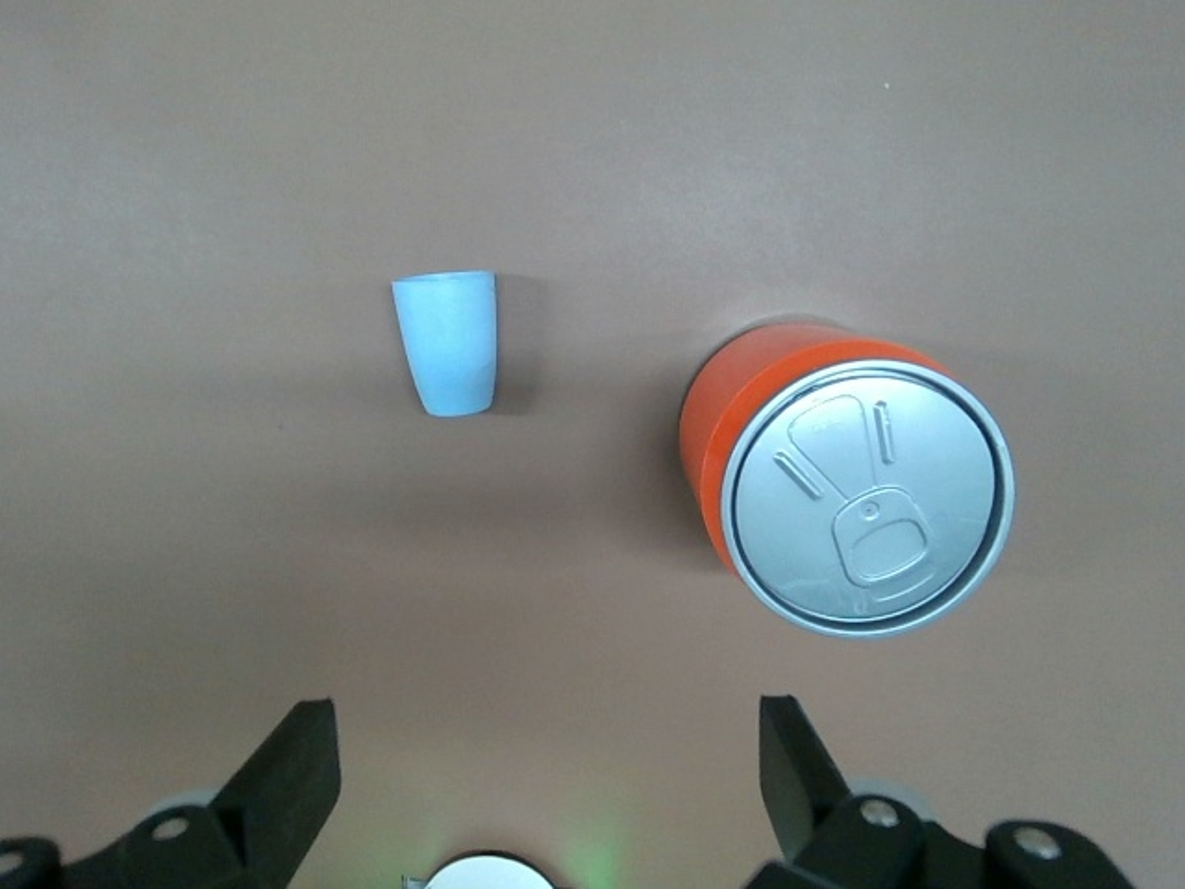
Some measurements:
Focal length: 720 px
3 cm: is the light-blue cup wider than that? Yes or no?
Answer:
Yes
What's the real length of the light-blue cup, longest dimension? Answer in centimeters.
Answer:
11.2 cm
